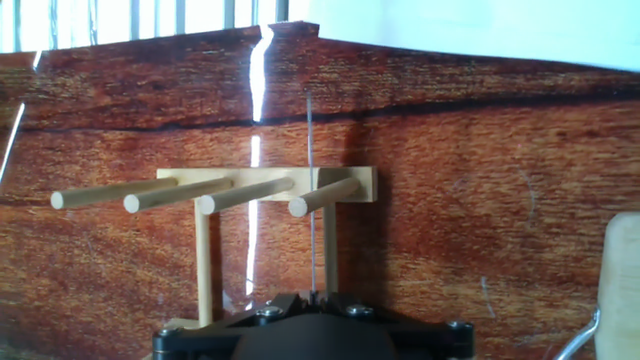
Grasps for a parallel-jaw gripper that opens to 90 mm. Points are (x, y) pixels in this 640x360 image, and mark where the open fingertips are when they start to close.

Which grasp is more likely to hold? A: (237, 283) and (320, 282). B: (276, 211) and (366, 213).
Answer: B

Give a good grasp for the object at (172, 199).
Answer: [[192, 166], [194, 225]]

